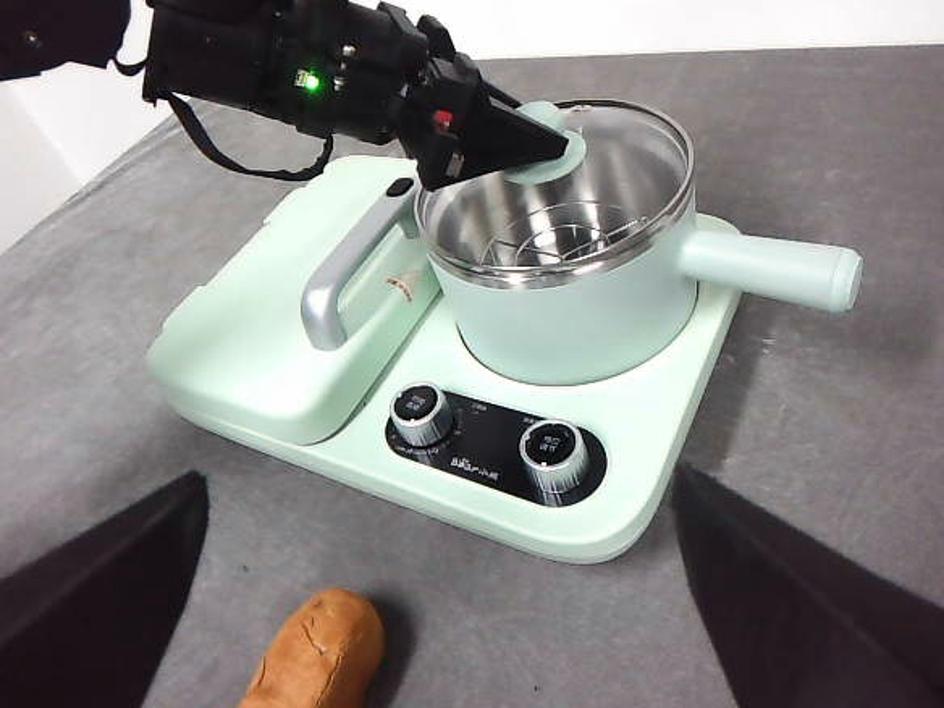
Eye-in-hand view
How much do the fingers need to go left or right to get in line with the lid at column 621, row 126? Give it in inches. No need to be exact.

Right: 4 inches

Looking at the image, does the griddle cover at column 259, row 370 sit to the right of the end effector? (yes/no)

No

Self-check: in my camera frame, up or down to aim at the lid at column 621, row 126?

Up

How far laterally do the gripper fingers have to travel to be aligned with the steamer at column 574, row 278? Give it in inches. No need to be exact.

Right: 3 inches

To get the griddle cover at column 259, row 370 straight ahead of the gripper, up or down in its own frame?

Down

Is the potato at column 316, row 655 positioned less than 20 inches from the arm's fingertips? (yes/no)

Yes

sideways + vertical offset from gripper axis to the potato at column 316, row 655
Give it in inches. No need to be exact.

Left: 2 inches, down: 8 inches

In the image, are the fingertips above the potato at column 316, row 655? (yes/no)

Yes

